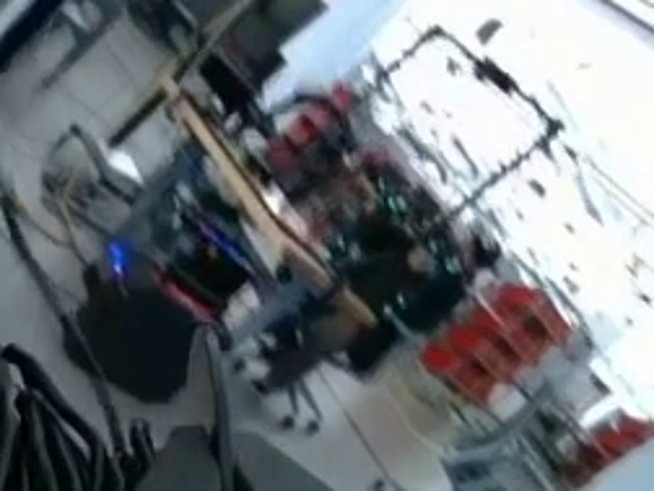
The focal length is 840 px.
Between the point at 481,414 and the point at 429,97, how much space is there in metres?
1.886

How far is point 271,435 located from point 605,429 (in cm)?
196.4

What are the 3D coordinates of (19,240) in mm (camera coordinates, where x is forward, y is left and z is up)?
(3045, 1164, 30)

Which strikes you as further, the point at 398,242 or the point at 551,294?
the point at 551,294

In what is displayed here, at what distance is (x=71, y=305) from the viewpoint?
3007 millimetres

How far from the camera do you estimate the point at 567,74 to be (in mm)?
4713

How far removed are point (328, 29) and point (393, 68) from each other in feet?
1.180

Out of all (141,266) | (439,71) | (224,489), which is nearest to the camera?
(224,489)

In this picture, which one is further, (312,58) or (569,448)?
(569,448)

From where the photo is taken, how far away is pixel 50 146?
4.010 m

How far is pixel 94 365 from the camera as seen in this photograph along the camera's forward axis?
9.138ft

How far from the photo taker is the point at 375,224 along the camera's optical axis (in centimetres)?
368.5

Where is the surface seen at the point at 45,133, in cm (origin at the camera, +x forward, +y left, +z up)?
(406.9, 140.5, 56.9)

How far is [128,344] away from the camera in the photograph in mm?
2802

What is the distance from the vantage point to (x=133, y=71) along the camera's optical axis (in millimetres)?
4598

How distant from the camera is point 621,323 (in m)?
4.883

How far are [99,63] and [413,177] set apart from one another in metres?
1.902

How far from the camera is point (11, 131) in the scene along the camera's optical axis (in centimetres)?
380.8

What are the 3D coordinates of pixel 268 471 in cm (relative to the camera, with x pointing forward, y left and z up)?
(8.7, 0.6, -2.4)

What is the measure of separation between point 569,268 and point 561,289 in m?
0.116

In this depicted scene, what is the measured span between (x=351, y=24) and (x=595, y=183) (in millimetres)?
1689

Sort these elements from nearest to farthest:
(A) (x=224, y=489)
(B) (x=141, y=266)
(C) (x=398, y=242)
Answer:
(A) (x=224, y=489), (B) (x=141, y=266), (C) (x=398, y=242)

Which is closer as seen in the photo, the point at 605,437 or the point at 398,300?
the point at 398,300
